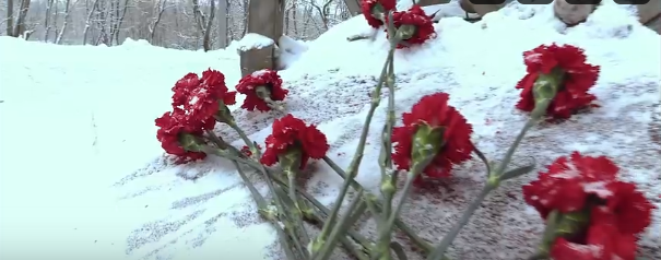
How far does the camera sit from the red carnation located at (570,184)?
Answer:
409 mm.
